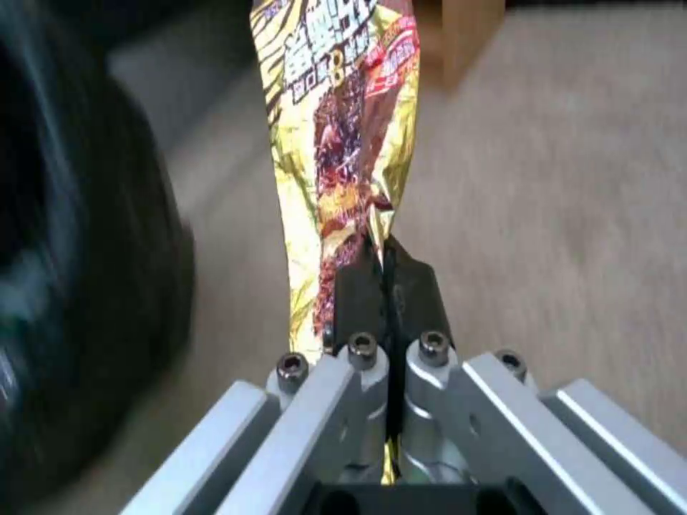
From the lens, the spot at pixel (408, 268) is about 12.1 cm away.
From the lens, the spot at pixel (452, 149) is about 56.1 cm away.
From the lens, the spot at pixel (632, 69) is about 57.5 cm away.
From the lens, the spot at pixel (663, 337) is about 32.4 cm away.
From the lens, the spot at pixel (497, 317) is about 37.4 cm away.
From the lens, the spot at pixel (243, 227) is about 56.8 cm away.
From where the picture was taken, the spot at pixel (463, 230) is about 45.7 cm away.
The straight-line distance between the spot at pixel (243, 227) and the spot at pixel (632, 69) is 66.9 cm.
